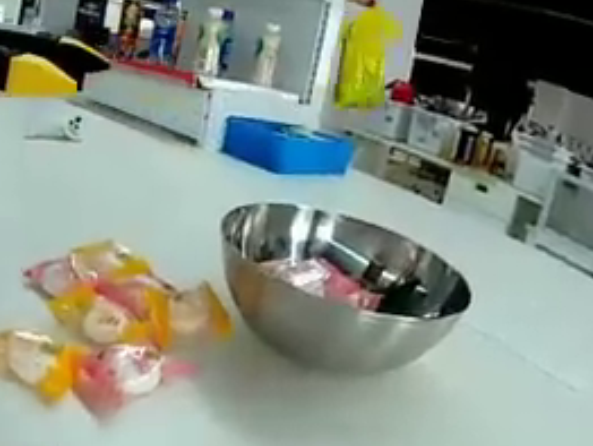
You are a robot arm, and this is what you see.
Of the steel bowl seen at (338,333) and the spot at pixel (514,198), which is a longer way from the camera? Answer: The spot at pixel (514,198).
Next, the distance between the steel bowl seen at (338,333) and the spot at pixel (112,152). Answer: Approximately 71.8 centimetres.
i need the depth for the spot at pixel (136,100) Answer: Approximately 125.8 centimetres.
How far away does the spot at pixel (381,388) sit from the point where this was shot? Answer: Approximately 35.9 centimetres.
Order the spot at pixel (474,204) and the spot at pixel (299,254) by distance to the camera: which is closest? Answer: The spot at pixel (299,254).
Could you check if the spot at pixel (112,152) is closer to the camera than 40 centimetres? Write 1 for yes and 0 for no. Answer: 0
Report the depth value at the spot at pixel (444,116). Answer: Approximately 260.7 centimetres.
